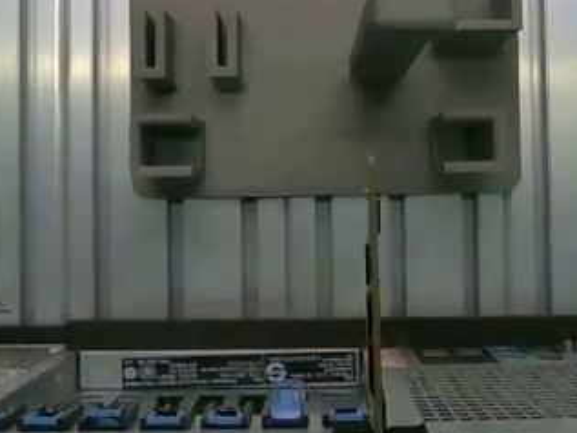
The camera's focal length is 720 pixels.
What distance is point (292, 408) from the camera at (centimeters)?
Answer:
25.2 cm
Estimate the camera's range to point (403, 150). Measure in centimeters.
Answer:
38.1 cm
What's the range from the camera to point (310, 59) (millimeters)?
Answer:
382 mm
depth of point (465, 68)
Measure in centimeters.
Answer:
37.8 cm
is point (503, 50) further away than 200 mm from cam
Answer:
Yes
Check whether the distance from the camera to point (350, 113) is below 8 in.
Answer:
No
